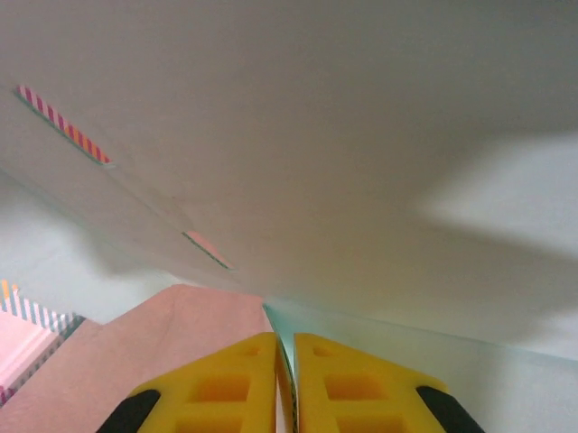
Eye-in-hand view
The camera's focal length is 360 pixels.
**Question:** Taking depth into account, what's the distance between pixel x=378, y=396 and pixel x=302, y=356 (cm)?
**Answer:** approximately 1.7 cm

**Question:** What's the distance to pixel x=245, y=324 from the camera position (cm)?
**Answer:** approximately 31.0 cm

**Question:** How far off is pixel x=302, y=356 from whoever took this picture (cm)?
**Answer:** approximately 7.6 cm

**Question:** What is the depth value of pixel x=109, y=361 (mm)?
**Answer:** approximately 376 mm

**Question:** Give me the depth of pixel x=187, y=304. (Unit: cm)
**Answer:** approximately 36.6 cm

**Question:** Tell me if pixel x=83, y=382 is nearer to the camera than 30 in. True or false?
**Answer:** true

